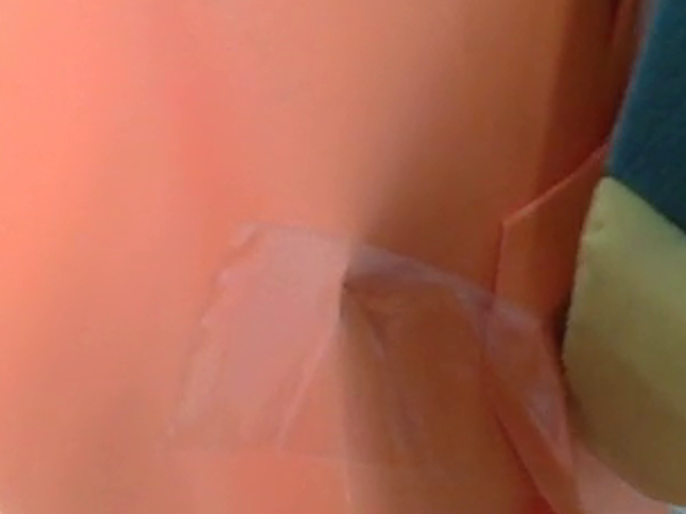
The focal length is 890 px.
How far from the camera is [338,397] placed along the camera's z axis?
7.7cm

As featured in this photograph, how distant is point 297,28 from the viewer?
0.090 meters

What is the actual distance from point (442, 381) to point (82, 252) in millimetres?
67

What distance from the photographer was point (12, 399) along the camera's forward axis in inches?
4.96

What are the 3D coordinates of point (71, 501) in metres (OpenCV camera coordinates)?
(-0.037, 0.033, 0.119)

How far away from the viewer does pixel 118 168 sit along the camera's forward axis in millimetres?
122

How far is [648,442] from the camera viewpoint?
0.253 ft

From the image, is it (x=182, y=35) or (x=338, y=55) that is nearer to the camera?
(x=338, y=55)

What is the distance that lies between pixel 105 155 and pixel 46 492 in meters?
0.047

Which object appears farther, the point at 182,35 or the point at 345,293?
the point at 182,35

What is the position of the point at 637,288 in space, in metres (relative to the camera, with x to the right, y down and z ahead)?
(0.022, 0.002, 0.064)

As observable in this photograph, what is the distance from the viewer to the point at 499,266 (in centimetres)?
7.9

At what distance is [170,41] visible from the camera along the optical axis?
110mm

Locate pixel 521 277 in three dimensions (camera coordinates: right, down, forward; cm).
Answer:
(1.6, 0.2, 7.9)

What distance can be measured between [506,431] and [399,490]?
0.036 ft

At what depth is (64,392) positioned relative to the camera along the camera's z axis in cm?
12.2

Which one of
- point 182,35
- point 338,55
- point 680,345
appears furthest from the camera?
point 182,35

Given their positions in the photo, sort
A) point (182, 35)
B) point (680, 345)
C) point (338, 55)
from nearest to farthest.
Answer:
1. point (680, 345)
2. point (338, 55)
3. point (182, 35)

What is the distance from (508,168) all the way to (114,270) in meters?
0.062

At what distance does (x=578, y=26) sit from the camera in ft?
0.266

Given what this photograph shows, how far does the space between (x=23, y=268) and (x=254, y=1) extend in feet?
0.190

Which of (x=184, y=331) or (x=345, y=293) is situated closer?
(x=345, y=293)
